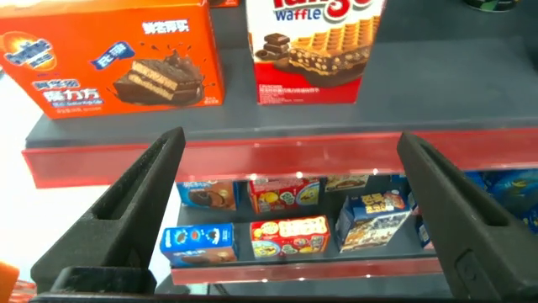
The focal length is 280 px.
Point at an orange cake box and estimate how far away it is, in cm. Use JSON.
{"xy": [126, 68], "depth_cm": 22.0}
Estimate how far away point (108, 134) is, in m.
0.242
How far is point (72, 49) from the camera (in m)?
0.205
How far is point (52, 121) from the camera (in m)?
0.253
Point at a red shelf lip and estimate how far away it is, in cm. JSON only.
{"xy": [84, 160], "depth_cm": 24.3}
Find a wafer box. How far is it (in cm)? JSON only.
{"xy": [315, 50], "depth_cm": 21.5}
